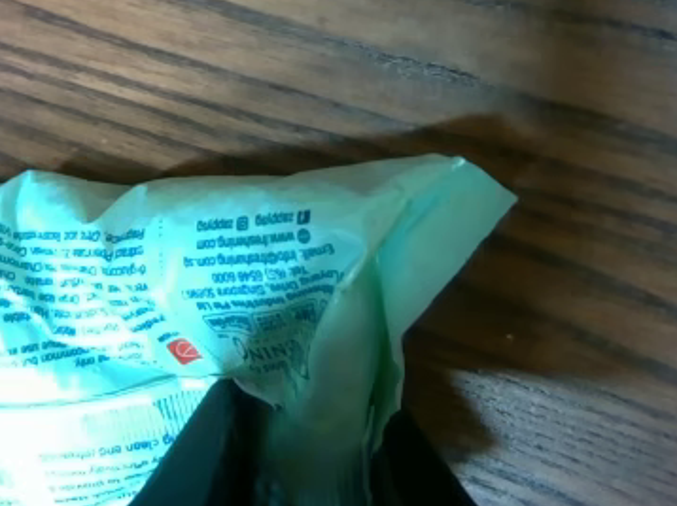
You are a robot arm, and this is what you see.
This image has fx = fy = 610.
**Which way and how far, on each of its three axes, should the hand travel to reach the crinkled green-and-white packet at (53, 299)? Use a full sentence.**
The end effector reaches the crinkled green-and-white packet at (53, 299) with its fingertips after moving 0.043m to the left, 0.015m up and 0.009m forward.

